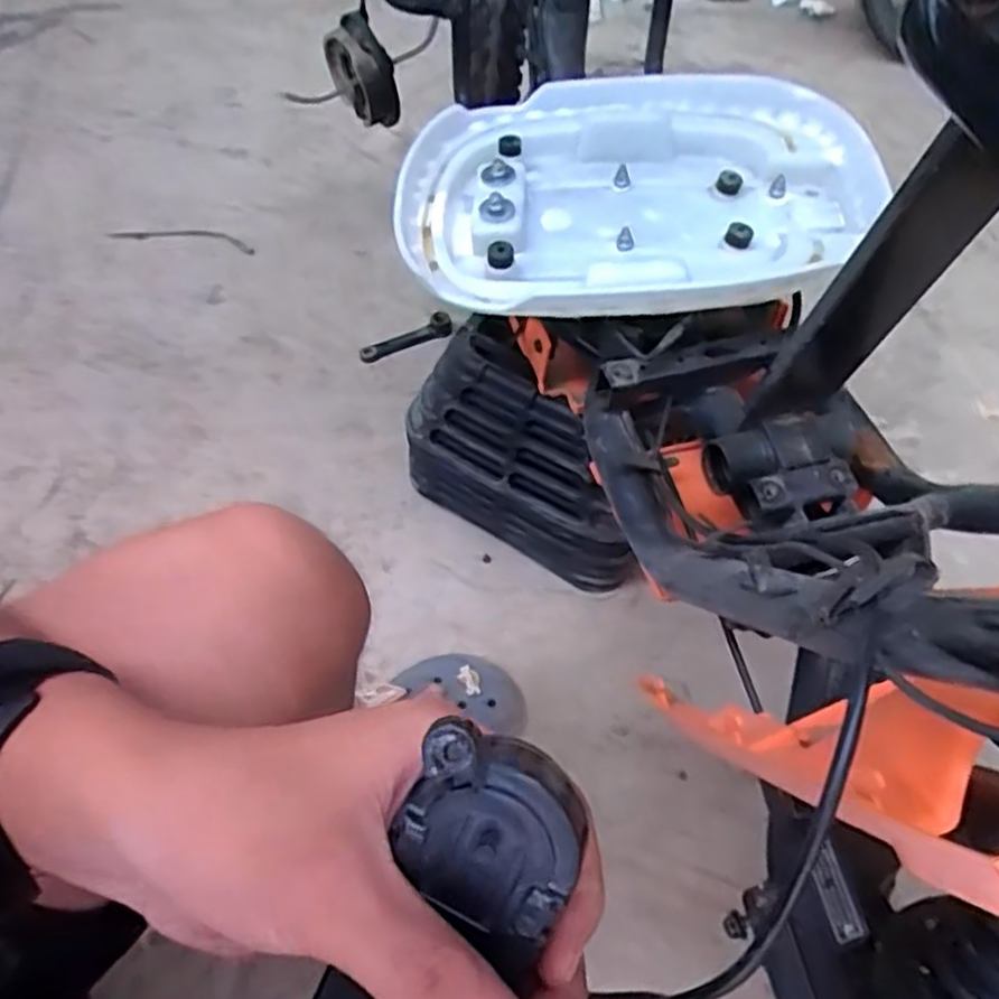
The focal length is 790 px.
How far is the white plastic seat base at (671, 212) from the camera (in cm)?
62.3
